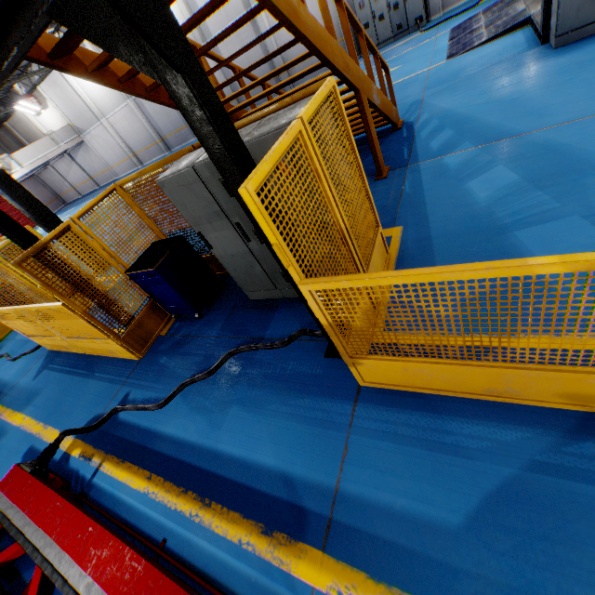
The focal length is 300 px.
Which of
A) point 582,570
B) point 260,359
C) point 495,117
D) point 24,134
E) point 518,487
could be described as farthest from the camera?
point 24,134

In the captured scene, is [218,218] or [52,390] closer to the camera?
[218,218]

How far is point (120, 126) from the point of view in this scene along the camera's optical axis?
23969 millimetres

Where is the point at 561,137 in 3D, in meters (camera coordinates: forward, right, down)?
(4.28, 3.79, -2.31)

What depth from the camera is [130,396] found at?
4.61 meters

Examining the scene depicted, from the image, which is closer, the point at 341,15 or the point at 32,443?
the point at 341,15

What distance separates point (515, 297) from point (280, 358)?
2.63 meters

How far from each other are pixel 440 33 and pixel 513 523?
15.5 m

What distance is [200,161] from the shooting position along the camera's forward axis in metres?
3.15

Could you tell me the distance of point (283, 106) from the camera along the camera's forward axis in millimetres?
3154

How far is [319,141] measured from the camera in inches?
101

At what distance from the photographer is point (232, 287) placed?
546 centimetres

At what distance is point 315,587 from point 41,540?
2.88 metres

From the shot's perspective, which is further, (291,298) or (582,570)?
(291,298)

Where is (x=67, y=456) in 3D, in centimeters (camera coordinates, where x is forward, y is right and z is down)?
(430, -333, 230)

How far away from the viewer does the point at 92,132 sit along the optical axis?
83.2 ft

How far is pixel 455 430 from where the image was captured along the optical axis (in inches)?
95.0

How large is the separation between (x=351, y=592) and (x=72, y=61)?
552cm

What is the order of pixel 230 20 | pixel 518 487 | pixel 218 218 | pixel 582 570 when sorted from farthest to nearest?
pixel 230 20 → pixel 218 218 → pixel 518 487 → pixel 582 570

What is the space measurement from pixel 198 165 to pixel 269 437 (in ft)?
9.72

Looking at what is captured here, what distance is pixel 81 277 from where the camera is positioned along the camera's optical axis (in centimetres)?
450

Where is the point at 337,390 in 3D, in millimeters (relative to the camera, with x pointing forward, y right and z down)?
(3127, 415, 972)

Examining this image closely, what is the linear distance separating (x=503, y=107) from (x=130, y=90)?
630 cm
